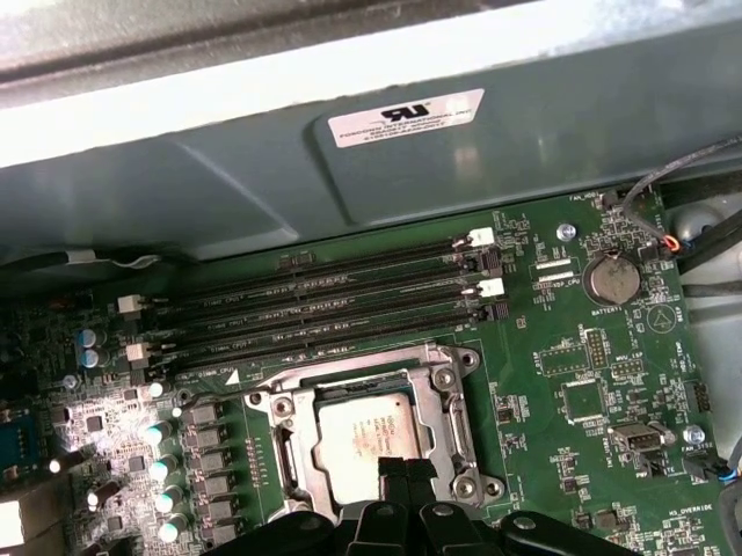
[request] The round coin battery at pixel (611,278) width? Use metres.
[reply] 0.022 m
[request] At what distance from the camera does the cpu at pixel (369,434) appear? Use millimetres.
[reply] 190 mm
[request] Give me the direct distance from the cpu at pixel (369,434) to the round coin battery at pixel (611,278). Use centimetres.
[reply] 12.0 cm
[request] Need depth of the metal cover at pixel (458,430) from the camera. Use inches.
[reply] 7.5 in
